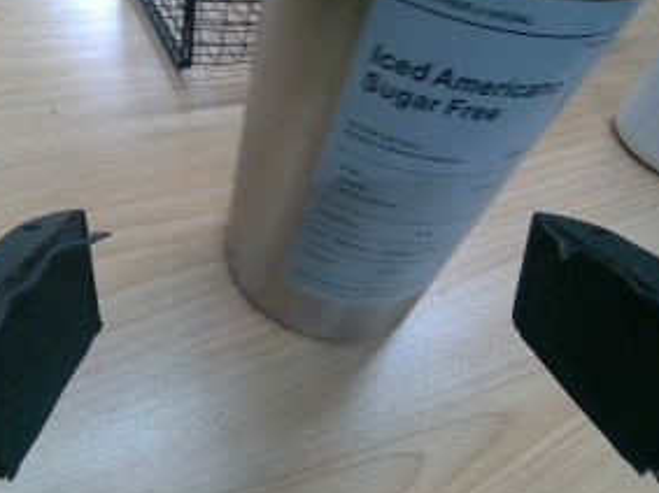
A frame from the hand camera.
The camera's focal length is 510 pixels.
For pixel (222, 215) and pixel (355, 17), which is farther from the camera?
Farther: pixel (222, 215)
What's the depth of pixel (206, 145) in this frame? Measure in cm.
About 24.8 centimetres.
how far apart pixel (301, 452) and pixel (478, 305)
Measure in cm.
About 10.4 centimetres.
